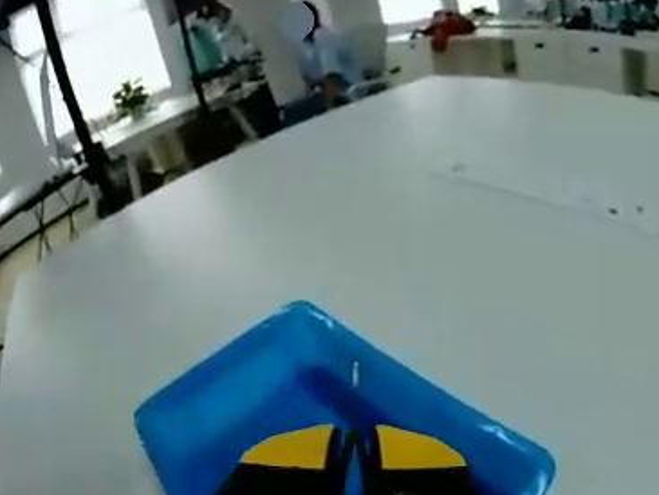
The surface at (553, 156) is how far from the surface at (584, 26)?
518 centimeters.

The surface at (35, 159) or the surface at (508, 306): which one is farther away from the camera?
The surface at (35, 159).

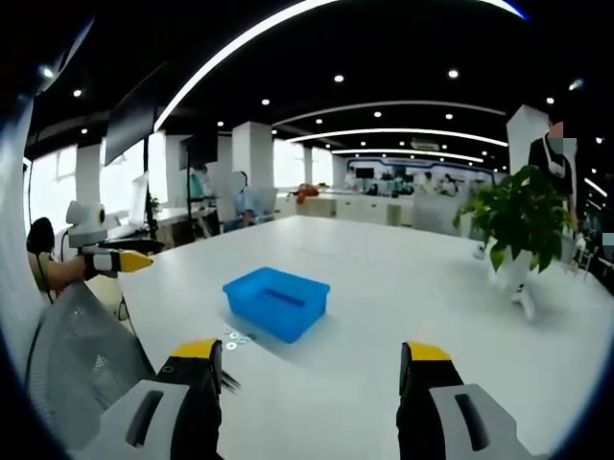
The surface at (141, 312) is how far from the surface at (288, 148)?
574 centimeters.

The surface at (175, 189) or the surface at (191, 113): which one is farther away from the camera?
The surface at (175, 189).

